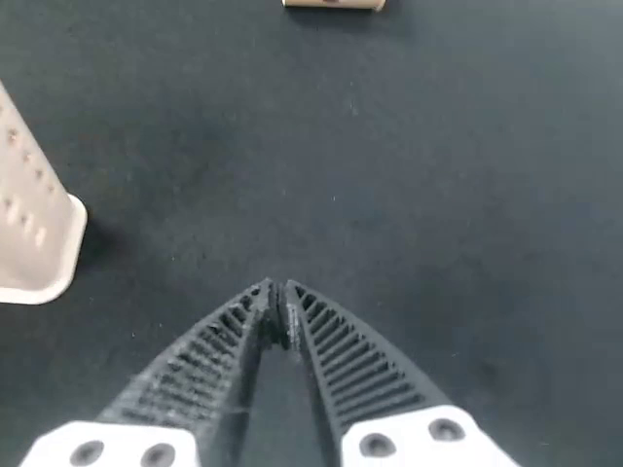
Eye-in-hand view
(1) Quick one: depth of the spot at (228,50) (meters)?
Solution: The camera is 0.342m from the spot at (228,50).
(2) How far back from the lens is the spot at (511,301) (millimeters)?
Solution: Roughly 284mm.
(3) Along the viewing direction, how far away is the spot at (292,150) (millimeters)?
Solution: Maybe 310mm.
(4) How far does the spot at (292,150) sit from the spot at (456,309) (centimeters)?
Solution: About 15.1cm.
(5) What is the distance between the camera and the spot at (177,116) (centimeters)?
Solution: 31.0cm from the camera.
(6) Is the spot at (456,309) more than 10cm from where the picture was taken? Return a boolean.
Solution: true
